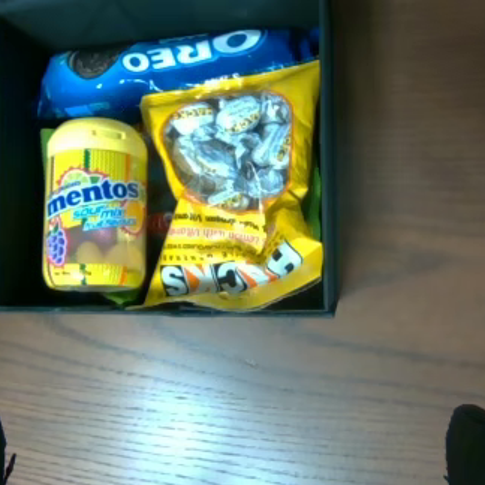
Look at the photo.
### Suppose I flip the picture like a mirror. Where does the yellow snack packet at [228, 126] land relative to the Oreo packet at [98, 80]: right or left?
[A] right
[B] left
B

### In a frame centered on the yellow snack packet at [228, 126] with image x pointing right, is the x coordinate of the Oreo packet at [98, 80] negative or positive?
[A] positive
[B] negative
B

